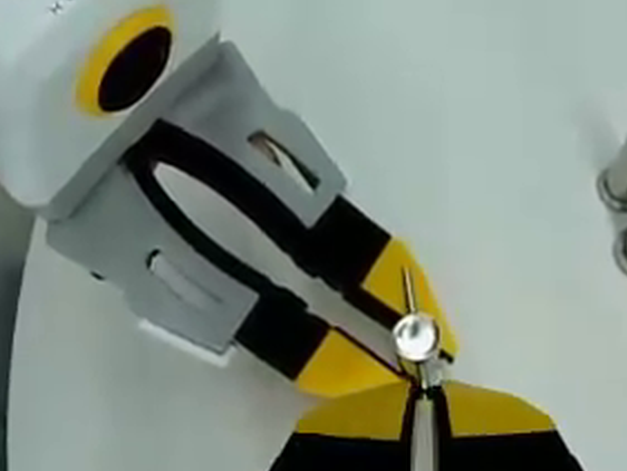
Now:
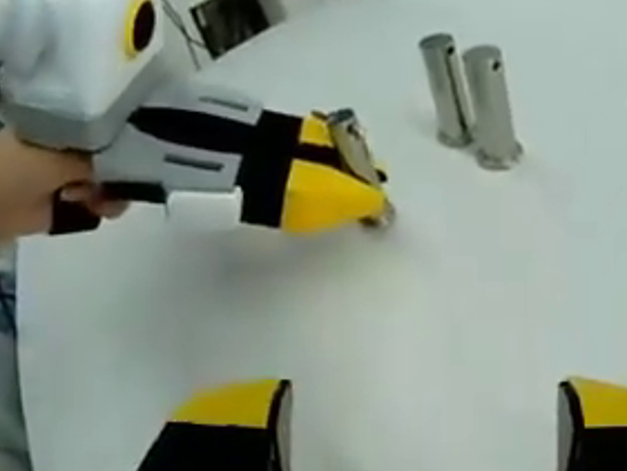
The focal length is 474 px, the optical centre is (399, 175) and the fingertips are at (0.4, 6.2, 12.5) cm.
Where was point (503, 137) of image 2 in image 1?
out of view
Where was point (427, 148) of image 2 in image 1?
[581, 181]
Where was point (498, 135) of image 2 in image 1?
out of view
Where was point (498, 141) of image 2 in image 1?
out of view
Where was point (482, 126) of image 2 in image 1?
out of view
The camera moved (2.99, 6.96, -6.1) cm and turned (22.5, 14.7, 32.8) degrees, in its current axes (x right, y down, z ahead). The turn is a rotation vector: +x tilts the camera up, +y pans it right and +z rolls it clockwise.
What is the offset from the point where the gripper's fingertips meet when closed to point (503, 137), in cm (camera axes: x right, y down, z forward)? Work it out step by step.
Same point in image 1: out of view, so can't triangulate
Depth ≈ 24.3 cm
Right of the camera = (x − centre x) × depth ÷ focal length = (503 − 399) × 24.3 ÷ 474 = 5.3 cm
Down from the camera = (y − centre y) × depth ÷ focal length = (137 − 175) × 24.3 ÷ 474 = -1.9 cm
Offset = (right, down, depth) − fingertips = (5.3, -1.9, 24.3) − (0.4, 6.2, 12.5) = (4.9, -8.1, 11.8) cm
Is that point where the fingertips would close? no
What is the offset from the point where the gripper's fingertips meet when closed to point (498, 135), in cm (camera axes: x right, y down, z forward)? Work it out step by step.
Same point in image 1: out of view, so can't triangulate
Depth ≈ 24.2 cm
Right of the camera = (x − centre x) × depth ÷ focal length = (498 − 399) × 24.2 ÷ 474 = 5.1 cm
Down from the camera = (y − centre y) × depth ÷ focal length = (135 − 175) × 24.2 ÷ 474 = -2.0 cm
Offset = (right, down, depth) − fingertips = (5.1, -2.0, 24.2) − (0.4, 6.2, 12.5) = (4.7, -8.2, 11.7) cm
Is that point where the fingertips would close? no
